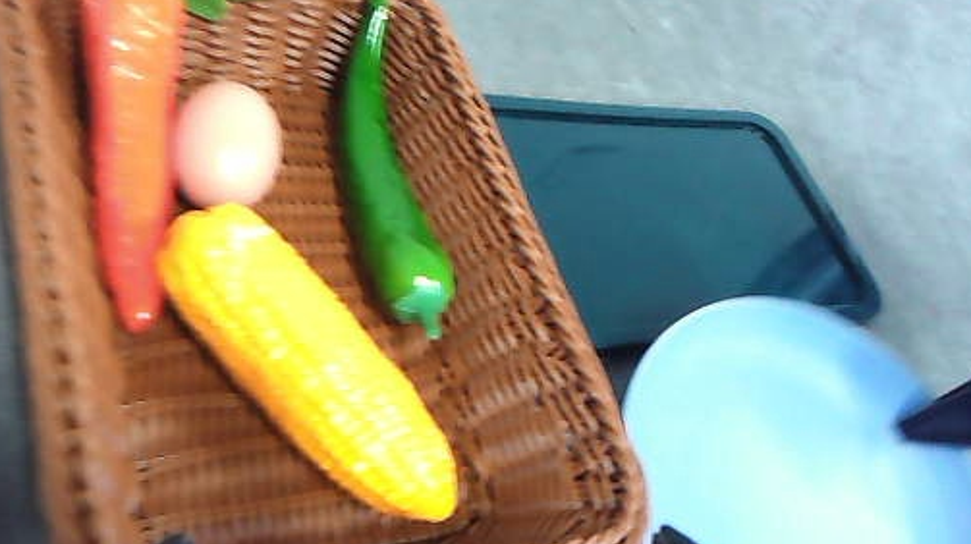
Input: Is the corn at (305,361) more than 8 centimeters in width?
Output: No.
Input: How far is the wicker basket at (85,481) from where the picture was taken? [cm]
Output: Roughly 23.8 centimeters.
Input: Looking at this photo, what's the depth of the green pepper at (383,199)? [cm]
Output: Roughly 37.3 centimeters.
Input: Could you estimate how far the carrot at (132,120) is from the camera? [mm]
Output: Roughly 325 millimeters.
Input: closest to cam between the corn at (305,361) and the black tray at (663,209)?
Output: The corn.
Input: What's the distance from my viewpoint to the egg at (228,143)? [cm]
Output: Roughly 34.2 centimeters.
